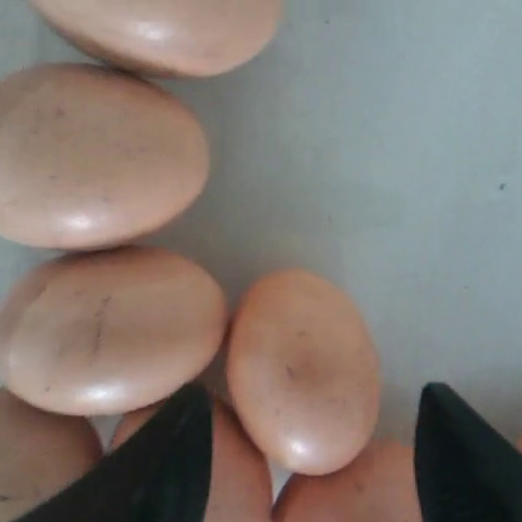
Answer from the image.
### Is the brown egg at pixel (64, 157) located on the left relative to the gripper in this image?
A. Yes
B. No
A. Yes

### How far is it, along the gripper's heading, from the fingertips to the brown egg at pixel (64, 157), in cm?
2.3 cm.

